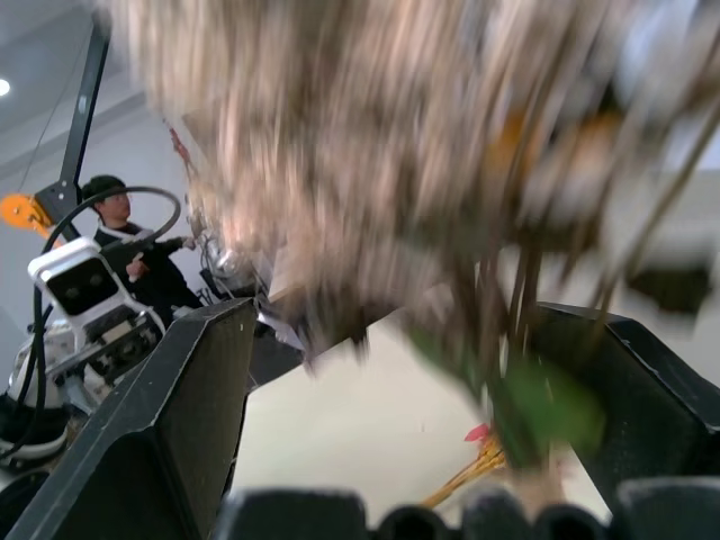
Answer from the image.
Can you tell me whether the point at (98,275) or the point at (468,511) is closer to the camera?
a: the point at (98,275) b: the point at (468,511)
b
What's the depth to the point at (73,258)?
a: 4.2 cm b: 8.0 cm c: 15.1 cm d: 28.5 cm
d
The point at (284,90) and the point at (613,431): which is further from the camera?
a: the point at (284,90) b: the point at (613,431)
a
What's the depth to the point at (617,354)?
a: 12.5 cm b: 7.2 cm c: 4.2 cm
b
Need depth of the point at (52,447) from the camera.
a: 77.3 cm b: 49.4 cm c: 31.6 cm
c
